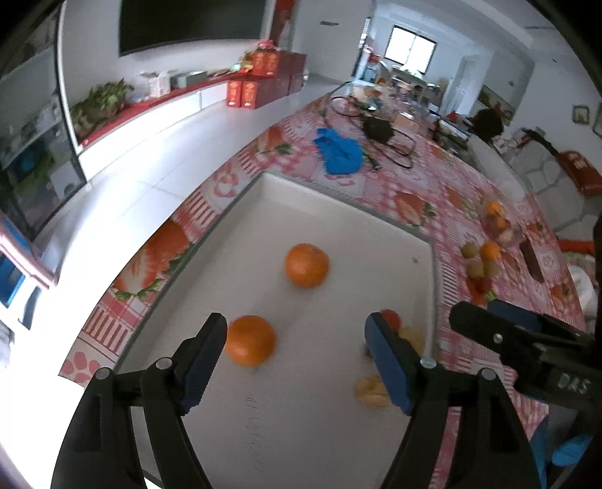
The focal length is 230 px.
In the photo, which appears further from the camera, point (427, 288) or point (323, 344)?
point (427, 288)

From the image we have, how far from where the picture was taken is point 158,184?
1.027m

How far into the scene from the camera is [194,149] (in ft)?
4.132

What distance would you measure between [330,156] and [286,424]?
348 millimetres

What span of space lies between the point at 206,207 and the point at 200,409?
188mm

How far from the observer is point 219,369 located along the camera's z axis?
147 mm

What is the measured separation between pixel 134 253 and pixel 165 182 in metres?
1.121

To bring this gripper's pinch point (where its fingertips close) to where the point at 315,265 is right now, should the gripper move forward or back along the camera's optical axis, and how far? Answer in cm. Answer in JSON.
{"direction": "forward", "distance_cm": 5.0}

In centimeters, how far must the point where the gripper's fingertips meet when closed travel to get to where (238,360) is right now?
4.8

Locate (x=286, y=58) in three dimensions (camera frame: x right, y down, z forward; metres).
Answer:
(-0.098, -2.096, 1.781)

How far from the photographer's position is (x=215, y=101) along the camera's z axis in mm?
1660

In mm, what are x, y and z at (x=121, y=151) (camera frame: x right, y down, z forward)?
(-1095, -661, 1036)

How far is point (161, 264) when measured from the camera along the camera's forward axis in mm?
177

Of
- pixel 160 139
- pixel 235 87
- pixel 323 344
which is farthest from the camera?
pixel 235 87

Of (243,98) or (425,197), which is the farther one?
(243,98)

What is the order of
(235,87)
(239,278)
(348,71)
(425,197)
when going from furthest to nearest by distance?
1. (348,71)
2. (235,87)
3. (425,197)
4. (239,278)

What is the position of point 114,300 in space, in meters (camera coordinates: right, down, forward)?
(-0.140, 0.034, 0.137)

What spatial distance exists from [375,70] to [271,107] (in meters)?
4.085

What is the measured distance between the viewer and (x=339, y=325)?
18.5 cm

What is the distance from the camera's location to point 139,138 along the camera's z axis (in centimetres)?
112.1

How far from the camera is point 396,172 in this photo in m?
0.379

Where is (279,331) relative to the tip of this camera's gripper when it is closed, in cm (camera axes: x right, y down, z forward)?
(-1.2, 2.4, 4.3)

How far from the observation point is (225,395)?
0.137 meters

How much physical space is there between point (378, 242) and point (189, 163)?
1.266 metres

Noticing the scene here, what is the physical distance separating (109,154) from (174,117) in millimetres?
604

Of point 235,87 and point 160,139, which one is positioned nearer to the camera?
point 160,139

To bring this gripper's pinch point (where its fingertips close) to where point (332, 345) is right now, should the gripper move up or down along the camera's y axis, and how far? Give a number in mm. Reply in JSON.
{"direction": "down", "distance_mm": 36}
